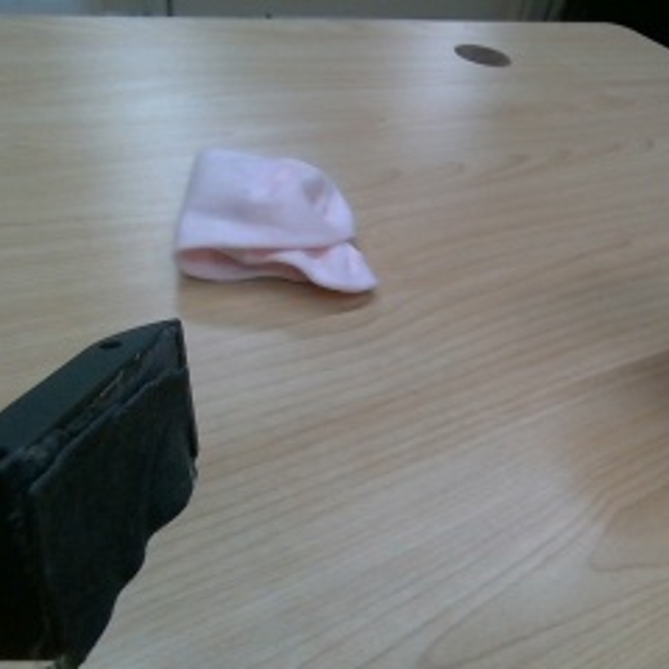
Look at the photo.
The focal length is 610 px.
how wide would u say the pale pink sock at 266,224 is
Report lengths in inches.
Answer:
2.7 inches
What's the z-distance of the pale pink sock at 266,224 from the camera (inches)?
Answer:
9.3 inches
